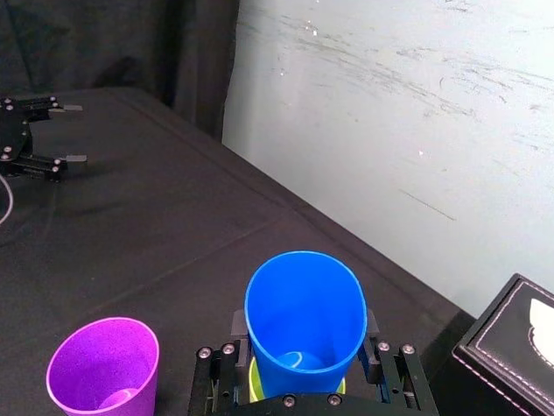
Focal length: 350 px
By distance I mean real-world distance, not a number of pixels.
Let me check the distance from point [386, 282] to point [238, 106]. -> 75.6 cm
What's the distance to point [386, 282] from the camera position? -> 41.3 cm
How much greater is the camera distance to point [238, 106] than to point [108, 78]? -> 22.6 cm
What is the distance between the camera and point [403, 88]? -> 62.5 cm
